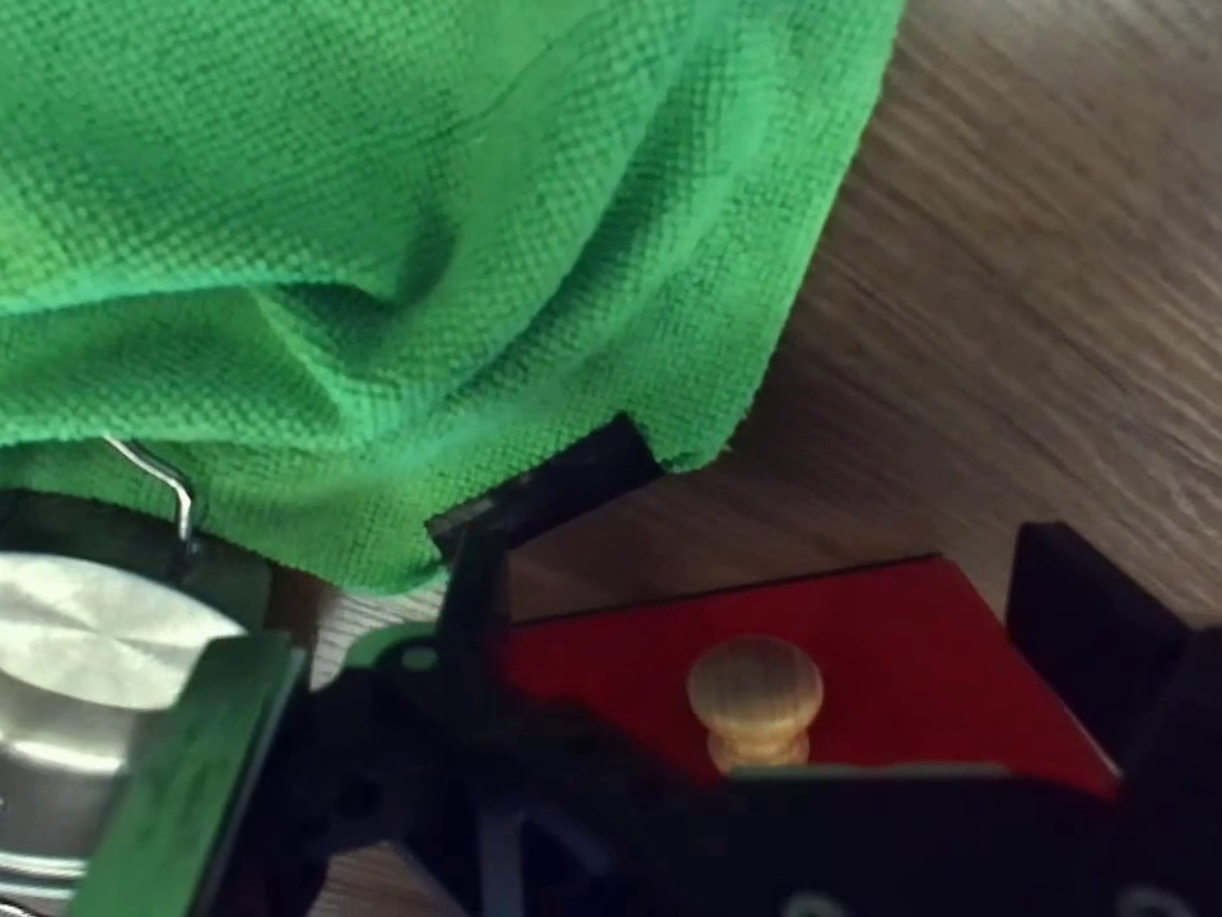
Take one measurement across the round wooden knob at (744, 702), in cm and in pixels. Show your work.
True span: about 2.2 cm
Edge pixels: (693, 709), (822, 693)
Span in the image = sqrt((822 - 693)^2 + (709 - 693)^2) = 130 px
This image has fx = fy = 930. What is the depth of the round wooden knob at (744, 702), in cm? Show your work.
Distance from the camera = focal length * true span / span in the image = 930 * 2.2 / 130 = 15.7 cm
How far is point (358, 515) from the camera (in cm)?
18.9
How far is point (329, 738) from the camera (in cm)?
10.9
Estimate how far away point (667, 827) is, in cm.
7.9
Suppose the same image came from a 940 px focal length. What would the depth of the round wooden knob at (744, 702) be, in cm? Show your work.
Distance from the camera = focal length * true span / span in the image = 940 * 2.2 / 130 = 15.9 cm
